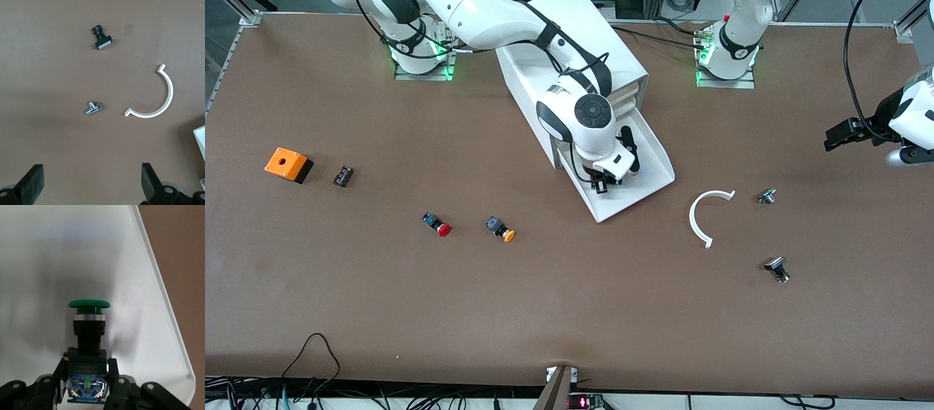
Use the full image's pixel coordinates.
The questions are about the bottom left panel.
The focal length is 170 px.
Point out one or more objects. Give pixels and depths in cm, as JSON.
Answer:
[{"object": "round green cap", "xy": [89, 304], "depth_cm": 14.5}]

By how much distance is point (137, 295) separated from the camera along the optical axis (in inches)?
8.18

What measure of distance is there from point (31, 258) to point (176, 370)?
0.763ft

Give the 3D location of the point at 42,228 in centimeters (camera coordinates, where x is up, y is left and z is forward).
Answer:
(9.4, 7.1, 19.5)

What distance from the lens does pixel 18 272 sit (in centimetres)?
19.3

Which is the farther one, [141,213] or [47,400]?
[141,213]

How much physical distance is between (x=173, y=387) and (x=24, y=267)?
23.9cm

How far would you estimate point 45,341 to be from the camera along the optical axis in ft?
0.647

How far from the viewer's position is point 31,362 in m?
0.196

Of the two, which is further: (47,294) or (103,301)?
(47,294)

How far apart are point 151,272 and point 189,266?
2.38 inches

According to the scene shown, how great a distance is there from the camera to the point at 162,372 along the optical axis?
0.707ft

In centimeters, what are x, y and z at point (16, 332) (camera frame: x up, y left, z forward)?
(-3.0, 10.2, 19.4)

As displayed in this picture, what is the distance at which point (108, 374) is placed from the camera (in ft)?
0.436

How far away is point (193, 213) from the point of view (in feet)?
0.724

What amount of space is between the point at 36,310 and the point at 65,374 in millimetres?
89

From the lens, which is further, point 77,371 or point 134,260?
point 134,260

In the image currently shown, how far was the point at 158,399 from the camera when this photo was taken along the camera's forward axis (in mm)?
97
